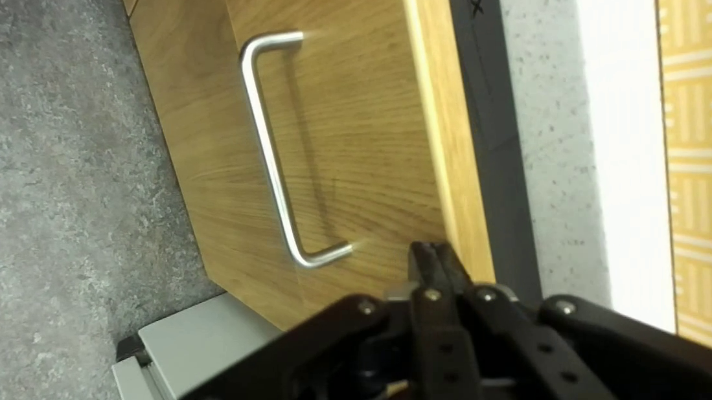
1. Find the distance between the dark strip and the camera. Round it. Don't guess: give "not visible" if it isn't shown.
7 inches
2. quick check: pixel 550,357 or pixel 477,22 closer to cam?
Pixel 550,357
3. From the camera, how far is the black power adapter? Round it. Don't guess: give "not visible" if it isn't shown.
not visible
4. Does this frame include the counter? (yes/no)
Yes
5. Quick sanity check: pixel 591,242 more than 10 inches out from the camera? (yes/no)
No
